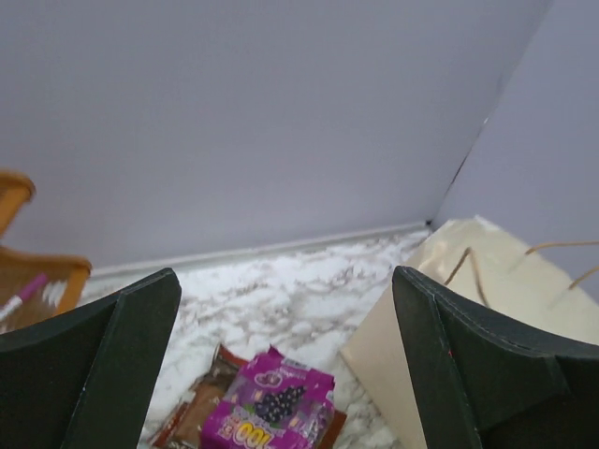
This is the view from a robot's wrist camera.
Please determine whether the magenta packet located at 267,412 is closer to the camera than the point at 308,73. Yes
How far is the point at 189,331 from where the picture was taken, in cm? 64.3 cm
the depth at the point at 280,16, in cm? 53.1 cm
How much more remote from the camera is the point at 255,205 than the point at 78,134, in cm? 23.2 cm
